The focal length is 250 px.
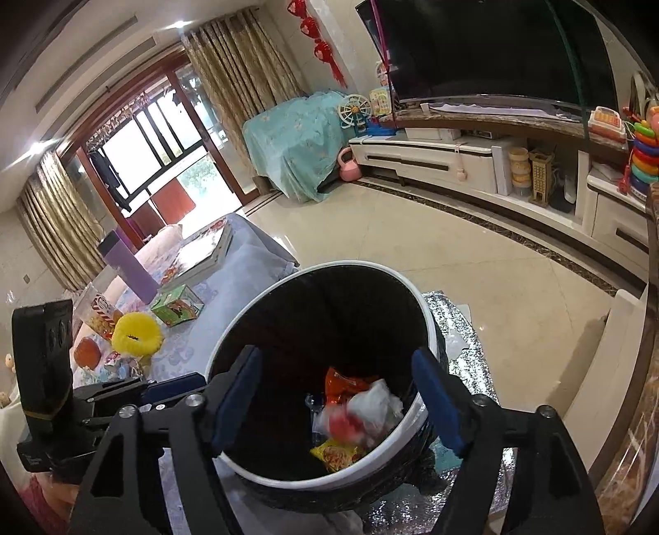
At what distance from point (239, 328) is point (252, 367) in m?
0.140

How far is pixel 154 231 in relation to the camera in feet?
9.494

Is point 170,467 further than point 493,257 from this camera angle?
No

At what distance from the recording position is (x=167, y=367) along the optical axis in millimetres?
258

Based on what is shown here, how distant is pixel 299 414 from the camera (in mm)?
245

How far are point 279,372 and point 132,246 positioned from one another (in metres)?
2.850

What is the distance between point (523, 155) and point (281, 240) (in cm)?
132.5

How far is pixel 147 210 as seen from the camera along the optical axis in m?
2.748

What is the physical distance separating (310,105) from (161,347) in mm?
1963

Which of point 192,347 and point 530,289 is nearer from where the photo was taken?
point 192,347

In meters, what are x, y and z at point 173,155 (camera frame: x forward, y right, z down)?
(2.698, -2.258, -1.766)

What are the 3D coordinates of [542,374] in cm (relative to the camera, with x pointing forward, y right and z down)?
(42.6, 49.2, 21.9)

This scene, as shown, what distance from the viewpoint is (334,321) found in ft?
0.847

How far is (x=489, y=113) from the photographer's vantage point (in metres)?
0.714

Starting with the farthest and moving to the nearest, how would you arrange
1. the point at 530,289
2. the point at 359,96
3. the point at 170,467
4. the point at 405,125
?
the point at 359,96 > the point at 405,125 > the point at 530,289 > the point at 170,467

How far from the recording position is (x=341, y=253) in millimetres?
1142

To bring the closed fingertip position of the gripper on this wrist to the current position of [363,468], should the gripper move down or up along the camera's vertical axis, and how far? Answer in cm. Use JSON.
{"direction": "down", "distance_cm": 5.4}

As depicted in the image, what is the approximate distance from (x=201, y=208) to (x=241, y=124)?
1.590 metres

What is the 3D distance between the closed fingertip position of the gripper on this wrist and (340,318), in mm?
126

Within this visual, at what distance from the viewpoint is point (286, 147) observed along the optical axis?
1.555 metres

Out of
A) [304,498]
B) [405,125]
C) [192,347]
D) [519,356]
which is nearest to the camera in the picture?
[304,498]

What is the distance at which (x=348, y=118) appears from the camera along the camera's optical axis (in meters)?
1.473

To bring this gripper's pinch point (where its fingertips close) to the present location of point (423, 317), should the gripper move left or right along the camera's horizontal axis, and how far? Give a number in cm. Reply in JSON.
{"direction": "right", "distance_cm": 5.3}

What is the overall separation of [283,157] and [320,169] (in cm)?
27.2

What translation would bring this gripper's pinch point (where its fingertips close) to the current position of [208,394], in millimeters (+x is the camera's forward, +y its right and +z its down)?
(-53, -46, 3)

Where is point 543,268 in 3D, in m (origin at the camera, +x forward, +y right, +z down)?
(0.615, 0.669, -0.045)

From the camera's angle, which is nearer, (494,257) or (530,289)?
(530,289)
